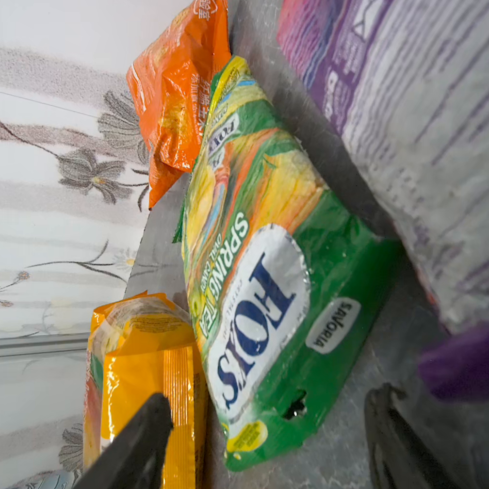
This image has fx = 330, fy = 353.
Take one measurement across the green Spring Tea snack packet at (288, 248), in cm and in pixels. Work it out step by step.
Real span ~ 16.8 cm
Edges: (243, 59), (327, 413)
Span in the image = sqrt((327 - 243)**2 + (413 - 59)**2) = 364 px
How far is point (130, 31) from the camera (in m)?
0.332
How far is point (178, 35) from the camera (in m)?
0.241
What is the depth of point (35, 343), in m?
0.737
